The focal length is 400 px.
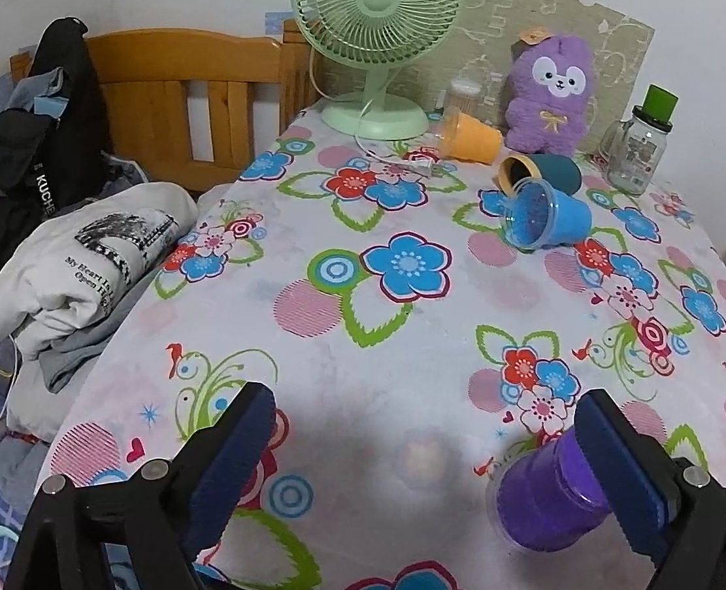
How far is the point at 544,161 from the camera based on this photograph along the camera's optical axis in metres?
0.449

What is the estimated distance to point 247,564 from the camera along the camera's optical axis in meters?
0.187

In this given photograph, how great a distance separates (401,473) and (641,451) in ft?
0.613

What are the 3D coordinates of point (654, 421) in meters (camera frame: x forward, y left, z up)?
(0.259, -0.238, -0.111)

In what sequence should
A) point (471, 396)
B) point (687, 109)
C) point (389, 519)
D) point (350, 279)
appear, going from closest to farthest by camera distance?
1. point (389, 519)
2. point (471, 396)
3. point (350, 279)
4. point (687, 109)

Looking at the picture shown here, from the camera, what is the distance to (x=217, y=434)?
89 millimetres

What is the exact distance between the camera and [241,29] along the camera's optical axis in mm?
621

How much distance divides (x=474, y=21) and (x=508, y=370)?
579 mm

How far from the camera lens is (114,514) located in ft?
0.201

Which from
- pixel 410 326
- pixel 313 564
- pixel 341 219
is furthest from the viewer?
pixel 341 219

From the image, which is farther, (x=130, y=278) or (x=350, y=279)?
(x=130, y=278)

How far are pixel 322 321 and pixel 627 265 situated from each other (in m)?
0.361

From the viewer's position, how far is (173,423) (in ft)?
0.802

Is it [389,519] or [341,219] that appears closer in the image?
[389,519]

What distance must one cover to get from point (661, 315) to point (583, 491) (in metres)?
0.304

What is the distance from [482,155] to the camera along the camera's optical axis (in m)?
0.518

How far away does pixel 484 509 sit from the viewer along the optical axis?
0.722 ft

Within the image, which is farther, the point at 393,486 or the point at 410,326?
the point at 410,326

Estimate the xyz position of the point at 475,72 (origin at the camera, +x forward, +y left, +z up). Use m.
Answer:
(0.606, -0.187, 0.390)

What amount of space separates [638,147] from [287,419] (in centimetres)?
61.8

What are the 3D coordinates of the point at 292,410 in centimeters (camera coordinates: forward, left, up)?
(26.4, 4.9, -7.8)

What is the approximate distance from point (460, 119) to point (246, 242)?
0.322 meters

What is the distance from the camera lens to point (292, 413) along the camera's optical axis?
26.2cm
